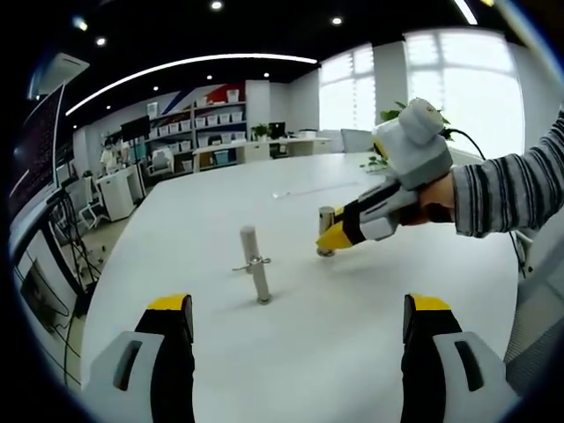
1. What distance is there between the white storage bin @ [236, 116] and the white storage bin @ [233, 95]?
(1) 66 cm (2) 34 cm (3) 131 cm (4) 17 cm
(1) 66 cm
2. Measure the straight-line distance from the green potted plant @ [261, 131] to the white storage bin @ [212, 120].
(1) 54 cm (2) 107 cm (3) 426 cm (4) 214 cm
(4) 214 cm
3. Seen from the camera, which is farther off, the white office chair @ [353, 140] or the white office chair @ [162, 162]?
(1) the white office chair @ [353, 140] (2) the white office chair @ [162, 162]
(2) the white office chair @ [162, 162]
